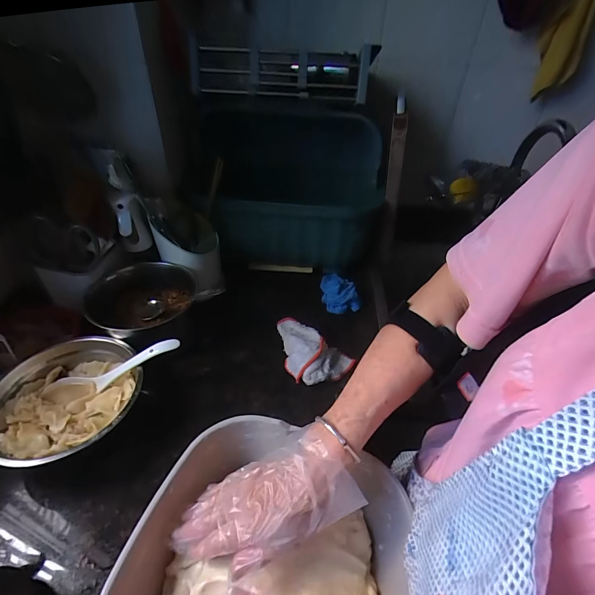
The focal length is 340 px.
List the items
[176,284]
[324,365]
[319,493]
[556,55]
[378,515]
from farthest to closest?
[556,55], [176,284], [324,365], [378,515], [319,493]

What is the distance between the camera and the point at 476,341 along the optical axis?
25.9 cm

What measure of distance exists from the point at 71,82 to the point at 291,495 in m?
0.67

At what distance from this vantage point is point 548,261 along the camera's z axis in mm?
215

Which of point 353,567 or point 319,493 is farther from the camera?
point 353,567

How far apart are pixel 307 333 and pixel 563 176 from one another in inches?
17.69

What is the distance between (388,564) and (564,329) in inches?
12.32

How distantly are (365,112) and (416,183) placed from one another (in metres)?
0.38

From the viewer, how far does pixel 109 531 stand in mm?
386

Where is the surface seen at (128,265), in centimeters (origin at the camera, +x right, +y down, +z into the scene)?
(-31.7, -5.9, 63.3)

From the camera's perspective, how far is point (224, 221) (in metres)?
0.69

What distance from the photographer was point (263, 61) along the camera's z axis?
0.63 meters

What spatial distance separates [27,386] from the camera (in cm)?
48.2

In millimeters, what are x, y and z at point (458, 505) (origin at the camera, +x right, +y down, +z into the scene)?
(105, 136, 222)

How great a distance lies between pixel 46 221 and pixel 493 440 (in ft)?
1.99

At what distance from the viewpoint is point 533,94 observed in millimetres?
783

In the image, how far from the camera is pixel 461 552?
208 millimetres

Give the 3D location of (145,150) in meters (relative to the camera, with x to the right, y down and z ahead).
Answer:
(-0.325, -0.314, 0.724)

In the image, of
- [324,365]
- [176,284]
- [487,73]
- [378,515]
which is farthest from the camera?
[487,73]

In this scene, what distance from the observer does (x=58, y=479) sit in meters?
0.40

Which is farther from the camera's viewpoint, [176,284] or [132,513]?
[176,284]

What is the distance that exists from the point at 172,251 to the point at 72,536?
0.43 metres
